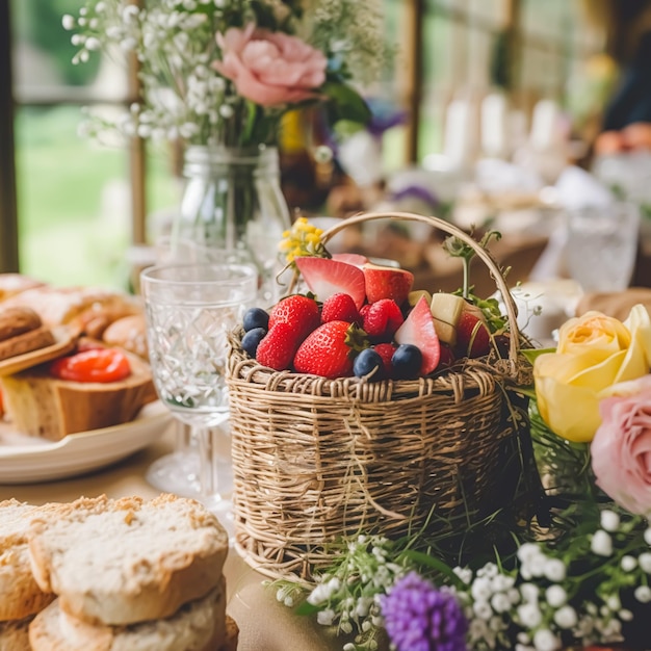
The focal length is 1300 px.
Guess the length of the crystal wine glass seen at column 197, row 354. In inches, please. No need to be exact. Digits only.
6

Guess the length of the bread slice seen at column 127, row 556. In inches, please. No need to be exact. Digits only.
4

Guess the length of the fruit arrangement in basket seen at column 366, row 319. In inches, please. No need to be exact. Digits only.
6

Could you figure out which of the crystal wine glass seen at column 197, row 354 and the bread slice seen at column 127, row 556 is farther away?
crystal wine glass

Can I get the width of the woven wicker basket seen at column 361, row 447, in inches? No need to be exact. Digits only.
7

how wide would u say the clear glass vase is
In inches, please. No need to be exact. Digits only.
4

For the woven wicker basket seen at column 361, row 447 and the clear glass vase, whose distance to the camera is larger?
clear glass vase

